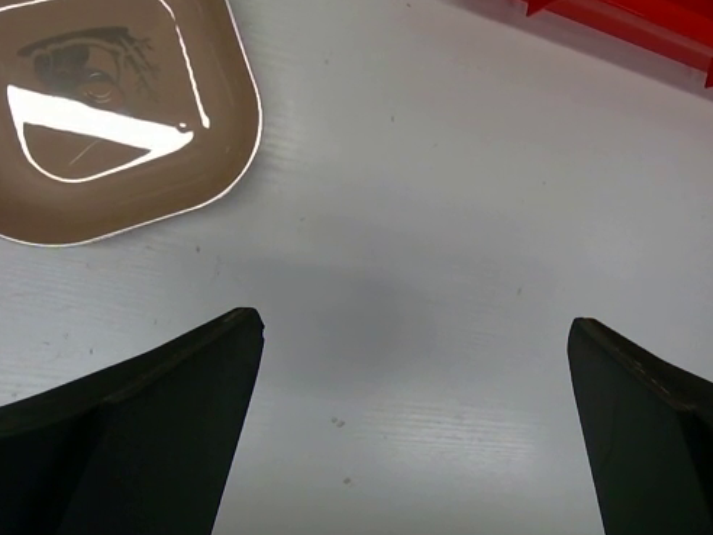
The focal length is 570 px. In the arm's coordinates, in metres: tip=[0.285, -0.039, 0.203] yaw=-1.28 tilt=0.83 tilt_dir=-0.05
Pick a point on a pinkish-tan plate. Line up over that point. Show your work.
Pinkish-tan plate: at (118, 103)
Where the gripper would land: (311, 253)
Error right in the image ≈ -0.095 m
Error up in the image ≈ 0.079 m
Image right, in the arm's axes = (cos(yaw), sin(yaw)) = (cos(-1.28), sin(-1.28)) = (0.287, -0.958)
Image up, in the arm's axes = (-sin(yaw), cos(yaw)) = (0.958, 0.287)
Move = error right × image right + error up × image up = -0.095 × (0.287, -0.958) + 0.079 × (0.958, 0.287) = (0.048, 0.114) m
Target = tip + move = (0.285, -0.039) + (0.048, 0.114) = (0.333, 0.075) m
Distance to move = √(0.048² + 0.114²) = 0.124 m
Lined up to begin with (within 0.02 m)? 0.124 ≥ 0.02, so no
